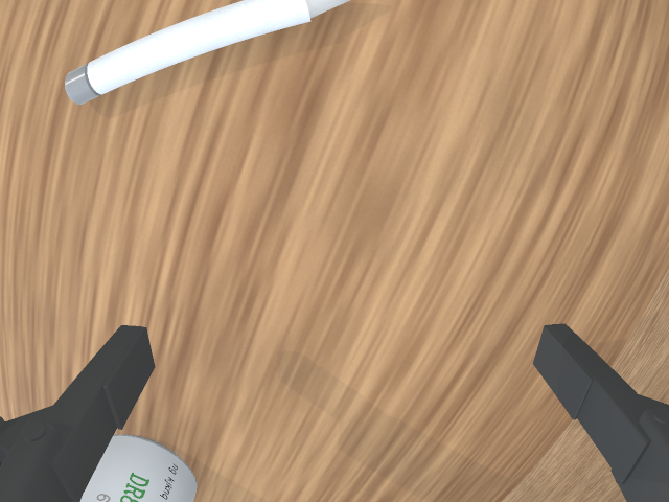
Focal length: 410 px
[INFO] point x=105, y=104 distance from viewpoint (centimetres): 11.0
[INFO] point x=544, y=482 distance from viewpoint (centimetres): 129.4
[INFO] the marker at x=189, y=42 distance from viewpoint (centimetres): 9.7
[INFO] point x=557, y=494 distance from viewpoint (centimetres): 133.8
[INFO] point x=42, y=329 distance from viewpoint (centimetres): 13.7
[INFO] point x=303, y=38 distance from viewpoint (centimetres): 10.8
